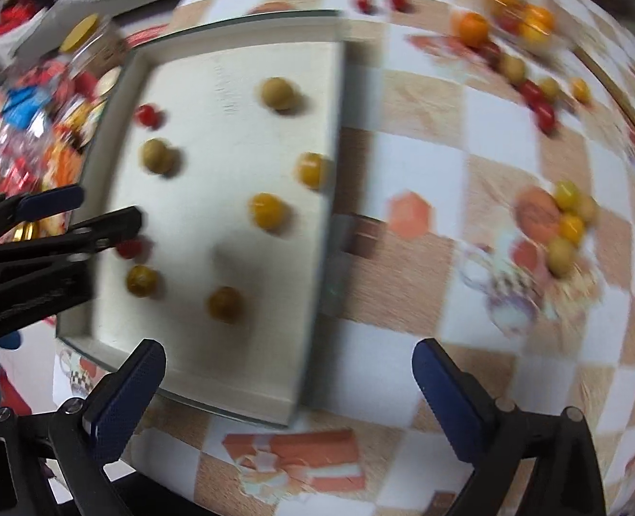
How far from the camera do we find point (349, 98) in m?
0.196

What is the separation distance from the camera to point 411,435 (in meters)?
0.163

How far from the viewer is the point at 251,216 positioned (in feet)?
0.623

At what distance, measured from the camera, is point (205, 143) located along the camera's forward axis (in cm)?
20.1

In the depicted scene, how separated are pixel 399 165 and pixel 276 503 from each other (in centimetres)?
25.6

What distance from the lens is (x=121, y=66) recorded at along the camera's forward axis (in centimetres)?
42.3

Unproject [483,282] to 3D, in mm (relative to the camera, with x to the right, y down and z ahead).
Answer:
(108, 16, 169)

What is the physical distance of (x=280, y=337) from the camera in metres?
0.180

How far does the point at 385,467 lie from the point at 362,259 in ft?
0.471

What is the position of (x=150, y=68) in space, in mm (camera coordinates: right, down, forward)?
(-169, -202, 226)

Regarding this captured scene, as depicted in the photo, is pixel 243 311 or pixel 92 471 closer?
pixel 92 471

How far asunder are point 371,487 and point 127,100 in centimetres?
39.1

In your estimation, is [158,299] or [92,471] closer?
[92,471]

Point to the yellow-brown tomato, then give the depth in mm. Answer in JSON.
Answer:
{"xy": [226, 304], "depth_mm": 168}

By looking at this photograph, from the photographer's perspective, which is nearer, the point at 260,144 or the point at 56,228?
the point at 260,144

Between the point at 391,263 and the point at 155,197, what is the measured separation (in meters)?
0.180

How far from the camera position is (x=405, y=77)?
0.192 meters

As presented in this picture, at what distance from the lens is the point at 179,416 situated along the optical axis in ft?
0.592
